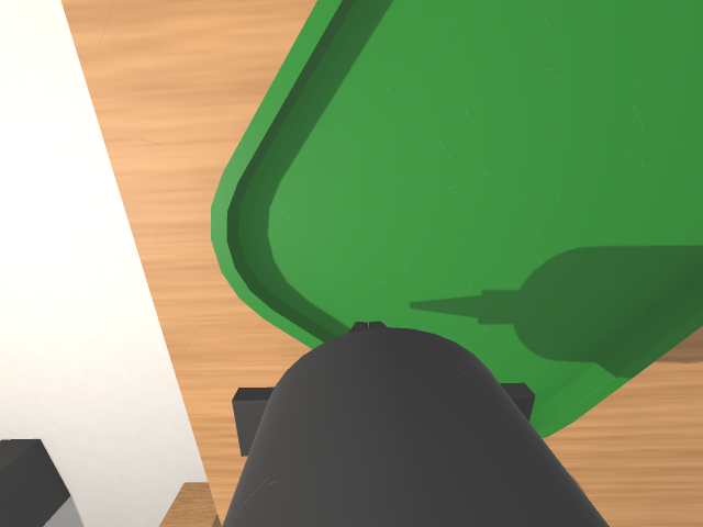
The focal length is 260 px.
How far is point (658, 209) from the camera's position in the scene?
0.137m

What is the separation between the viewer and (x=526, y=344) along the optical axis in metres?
0.163

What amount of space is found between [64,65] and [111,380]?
47.95 inches

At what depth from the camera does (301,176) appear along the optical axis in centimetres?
13.6

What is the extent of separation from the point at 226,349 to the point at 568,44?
0.243m

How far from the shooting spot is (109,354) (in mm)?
1141

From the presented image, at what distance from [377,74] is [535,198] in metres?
0.101

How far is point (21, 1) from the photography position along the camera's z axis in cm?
76.9

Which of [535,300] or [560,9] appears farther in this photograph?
[535,300]

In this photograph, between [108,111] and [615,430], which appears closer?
[108,111]

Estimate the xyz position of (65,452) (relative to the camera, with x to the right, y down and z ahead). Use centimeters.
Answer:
(-145.4, 96.3, 133.2)

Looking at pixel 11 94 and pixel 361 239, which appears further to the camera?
pixel 11 94

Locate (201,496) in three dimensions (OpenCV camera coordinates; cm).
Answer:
(-74.8, 116.4, 130.7)

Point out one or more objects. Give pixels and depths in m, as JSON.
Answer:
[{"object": "tray", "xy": [481, 186], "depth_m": 0.135}]

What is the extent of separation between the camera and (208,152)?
13.7 cm

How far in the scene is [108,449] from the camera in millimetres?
1318

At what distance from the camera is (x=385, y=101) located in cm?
12.5
